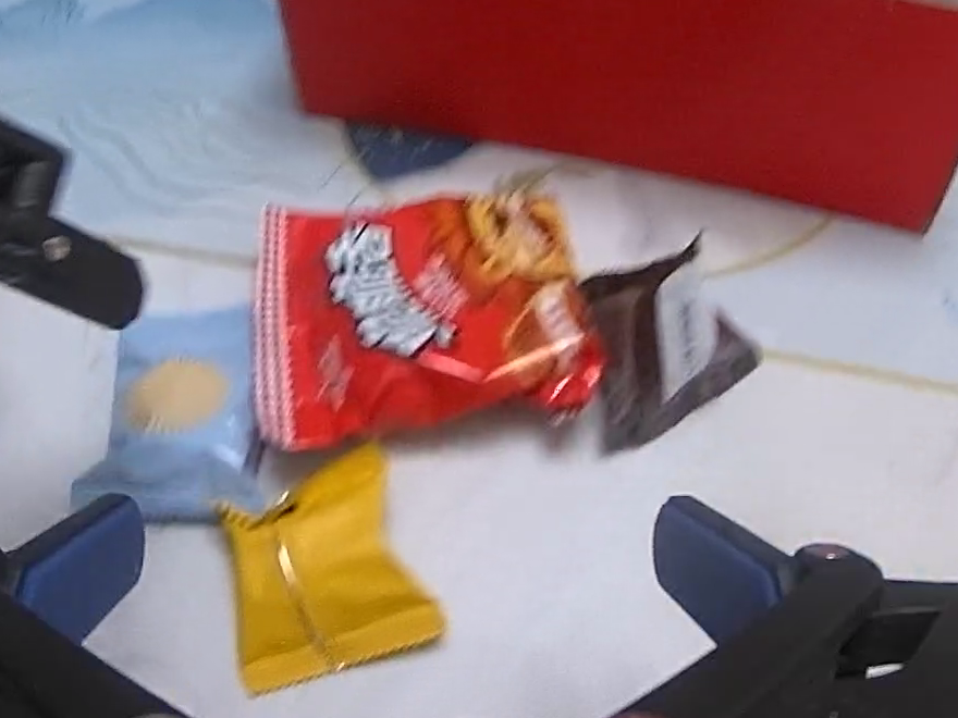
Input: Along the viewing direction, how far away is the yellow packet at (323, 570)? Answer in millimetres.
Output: It's 204 mm away.
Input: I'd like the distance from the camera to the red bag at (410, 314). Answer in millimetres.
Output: Maybe 247 mm.
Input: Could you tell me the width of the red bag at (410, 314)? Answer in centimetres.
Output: 10.5 cm or so.
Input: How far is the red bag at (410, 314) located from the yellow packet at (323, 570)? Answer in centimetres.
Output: approx 8.3 cm
